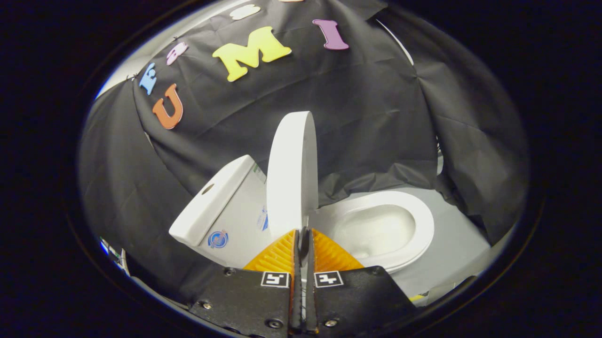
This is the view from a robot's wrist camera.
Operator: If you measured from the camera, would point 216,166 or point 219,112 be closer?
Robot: point 219,112
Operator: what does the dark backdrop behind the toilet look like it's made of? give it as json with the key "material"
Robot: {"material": "fabric"}
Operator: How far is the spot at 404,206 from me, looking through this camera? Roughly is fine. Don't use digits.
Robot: forty centimetres
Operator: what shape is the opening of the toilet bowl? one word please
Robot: oval
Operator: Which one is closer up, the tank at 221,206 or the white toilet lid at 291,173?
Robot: the white toilet lid
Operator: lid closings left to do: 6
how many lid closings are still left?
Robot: 6 lid closings
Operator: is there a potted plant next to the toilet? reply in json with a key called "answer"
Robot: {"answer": "no"}
